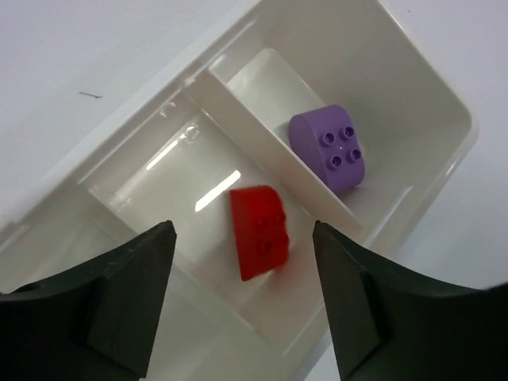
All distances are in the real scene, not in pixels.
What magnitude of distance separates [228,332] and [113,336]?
0.497ft

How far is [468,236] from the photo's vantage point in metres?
0.293

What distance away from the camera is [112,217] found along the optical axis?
0.206 m

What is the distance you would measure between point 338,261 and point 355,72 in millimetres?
152

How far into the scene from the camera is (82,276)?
0.271ft

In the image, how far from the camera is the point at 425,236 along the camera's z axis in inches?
10.98

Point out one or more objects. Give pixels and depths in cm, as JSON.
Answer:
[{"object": "red brick", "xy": [260, 230], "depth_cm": 20.9}, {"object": "purple brick", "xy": [338, 148], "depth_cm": 21.0}]

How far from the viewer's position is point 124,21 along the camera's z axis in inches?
8.49

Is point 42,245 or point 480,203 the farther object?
point 480,203

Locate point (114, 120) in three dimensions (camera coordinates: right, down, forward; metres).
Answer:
(-0.058, -0.029, 0.126)

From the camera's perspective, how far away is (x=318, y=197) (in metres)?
0.197

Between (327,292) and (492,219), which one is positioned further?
(492,219)

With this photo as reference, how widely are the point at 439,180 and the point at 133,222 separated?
19.1 centimetres

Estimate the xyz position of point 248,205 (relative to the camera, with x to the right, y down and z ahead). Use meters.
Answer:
(-0.006, 0.010, 0.210)

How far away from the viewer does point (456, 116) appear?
0.184 metres

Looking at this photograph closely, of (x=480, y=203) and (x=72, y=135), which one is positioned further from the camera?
(x=480, y=203)

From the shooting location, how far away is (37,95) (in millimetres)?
200

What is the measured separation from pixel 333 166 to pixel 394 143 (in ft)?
0.193
